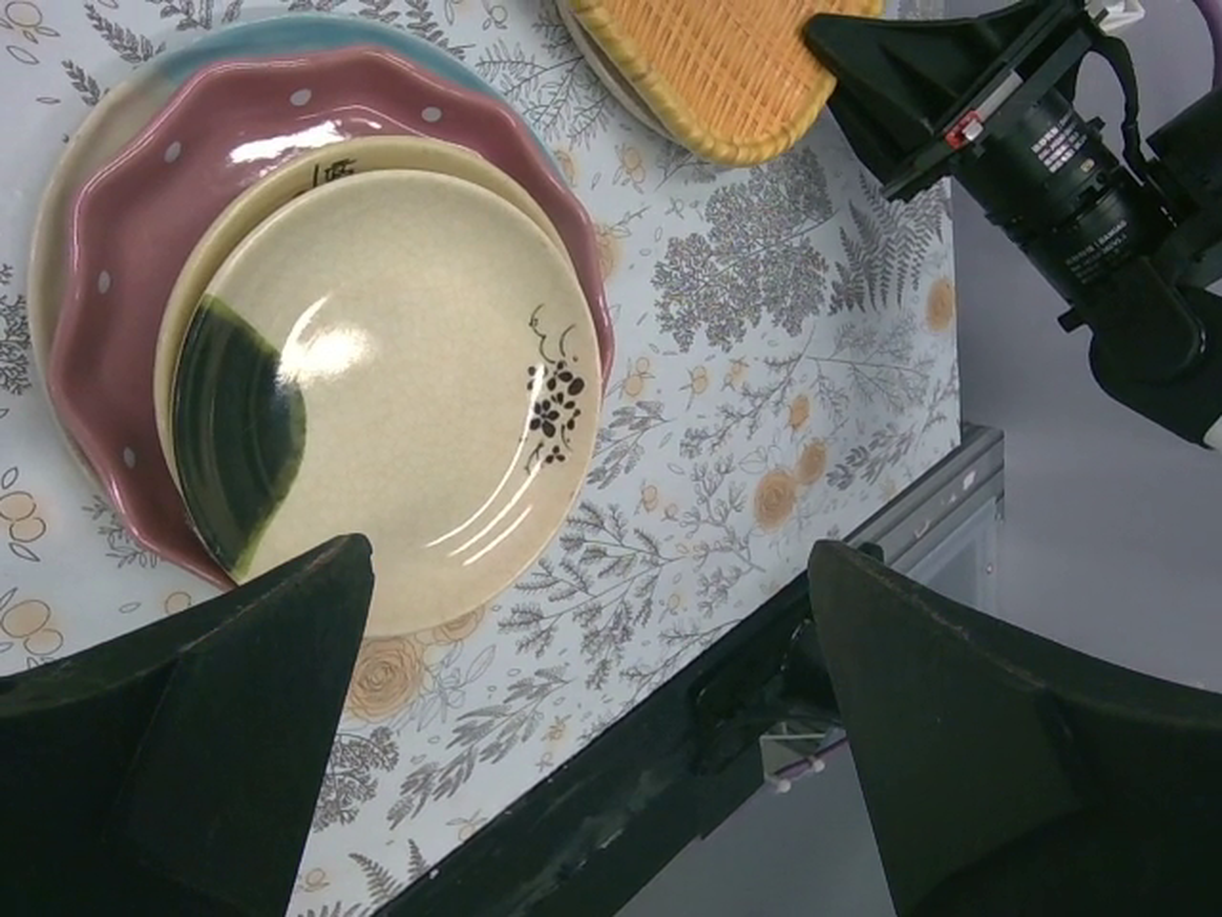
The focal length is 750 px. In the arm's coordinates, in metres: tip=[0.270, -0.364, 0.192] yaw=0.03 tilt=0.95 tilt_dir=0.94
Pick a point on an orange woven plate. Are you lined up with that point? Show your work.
Orange woven plate: at (728, 75)
Going straight down, the gripper lands at: (340, 467)
Error right in the picture ≈ 0.194 m
Error up in the picture ≈ 0.160 m
Picture right, in the arm's axes = (cos(yaw), sin(yaw)) = (cos(0.03), sin(0.03)) = (1.000, 0.030)
Picture up, in the arm's axes = (-sin(yaw), cos(yaw)) = (-0.030, 1.000)
Move = error right × picture right + error up × picture up = 0.194 × (1.000, 0.030) + 0.160 × (-0.030, 1.000) = (0.189, 0.166) m
New position = tip + move = (0.270, -0.364) + (0.189, 0.166) = (0.459, -0.198) m
Length of the move = √(0.189² + 0.166²) = 0.252 m
Lined up (within 0.02 m)? 0.252 ≥ 0.02, so no
